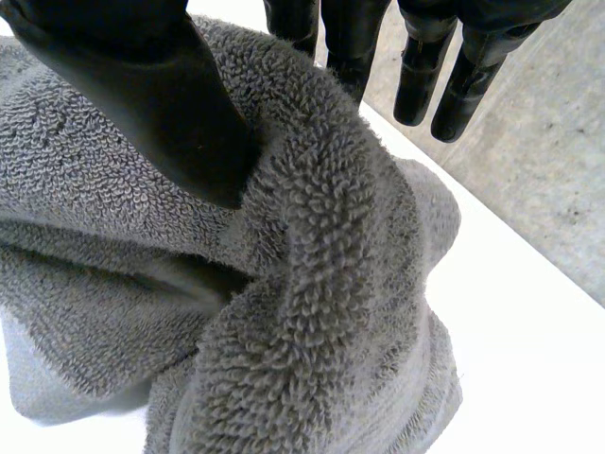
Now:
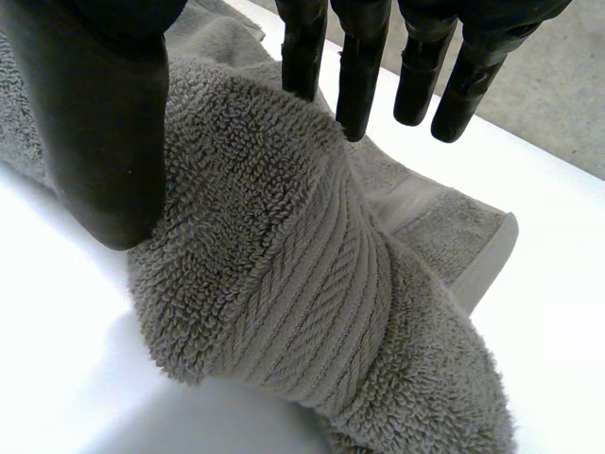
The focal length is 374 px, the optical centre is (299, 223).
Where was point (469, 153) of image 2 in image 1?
[532, 314]
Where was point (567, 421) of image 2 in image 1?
out of view
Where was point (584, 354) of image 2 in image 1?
out of view
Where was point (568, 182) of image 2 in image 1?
out of view
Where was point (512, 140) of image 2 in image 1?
[589, 306]
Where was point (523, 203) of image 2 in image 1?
[585, 399]
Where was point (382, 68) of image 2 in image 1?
[459, 186]
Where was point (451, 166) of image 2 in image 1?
[506, 328]
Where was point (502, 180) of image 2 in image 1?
[564, 359]
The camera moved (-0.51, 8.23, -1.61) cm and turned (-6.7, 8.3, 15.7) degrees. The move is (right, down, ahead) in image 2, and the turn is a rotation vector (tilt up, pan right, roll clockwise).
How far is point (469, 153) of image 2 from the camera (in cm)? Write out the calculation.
Match in image 1: (532, 314)
Lens distortion: small
Without the rotation = (532, 314) rotated by (6.7, -8.3, -15.7) degrees = (469, 211)
Parallax in y = 211 - 153 = 58 px
Pixels from centre = 211 - 223 = -12 px
Depth = (focal length * move down - pixels from centre * move ahead) / parallax = (374 * 8.23 - (-12) * (-1.61)) / 58 = (3078.02 - 19.32) / 58 = 3058.7 / 58 = 52.7 cm
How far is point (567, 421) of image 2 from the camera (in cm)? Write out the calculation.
Match in image 1: out of view, so can't triangulate
Depth ≈ 29.7 cm
